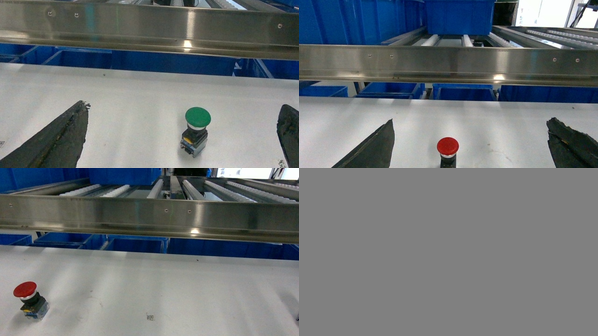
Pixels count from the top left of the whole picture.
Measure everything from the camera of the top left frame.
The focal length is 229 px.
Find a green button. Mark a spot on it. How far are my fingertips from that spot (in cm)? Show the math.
Where the fingertips would meet: pixel (180, 108), depth ≈ 10.1 cm
Green button: pixel (196, 131), depth ≈ 33.4 cm
Ahead = object depth − fingertip depth = 33.4 − 10.1 = 23.3 cm
Right of the fingertips ≈ 4.4 cm
Down from the fingertips ≈ 8.6 cm
Distance = √(ahead² + right² + down²) = √(23.3² + 4.4² + 8.6²) = 25.2 cm
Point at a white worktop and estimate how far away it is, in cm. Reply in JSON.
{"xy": [145, 110], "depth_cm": 45.0}
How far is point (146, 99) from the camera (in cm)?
47.6
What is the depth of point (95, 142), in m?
0.382
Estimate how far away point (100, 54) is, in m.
1.232
